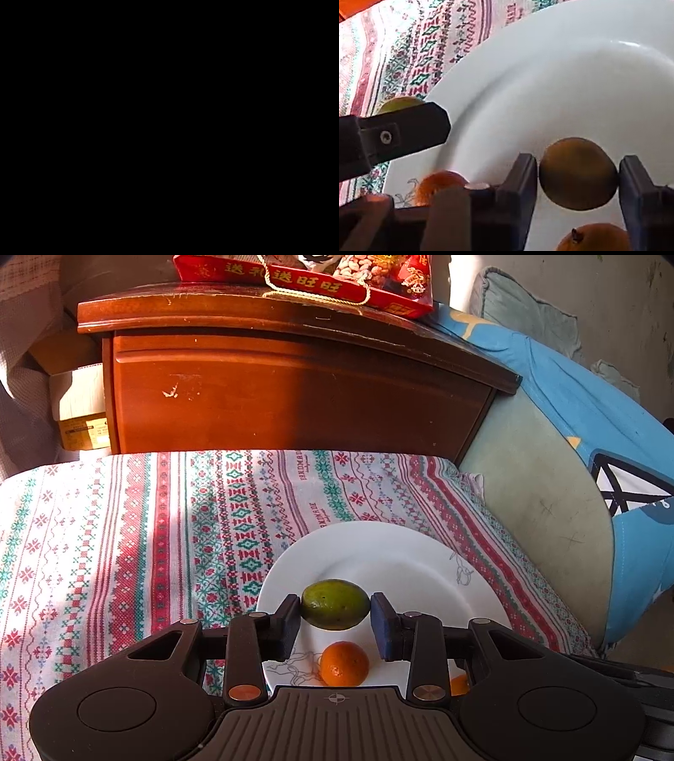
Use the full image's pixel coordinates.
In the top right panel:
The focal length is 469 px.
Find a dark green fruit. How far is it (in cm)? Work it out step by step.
Location: (578, 182)
Edges: (578, 137), (578, 210)
Size in pixels = 210 - 137 = 73 px
True size: about 2.3 cm
Distance = focal length * true size / size in pixels = 469 * 2.3 / 73 = 14.8 cm
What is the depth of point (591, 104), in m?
0.237
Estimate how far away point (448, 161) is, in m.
0.247
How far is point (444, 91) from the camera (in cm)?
27.7
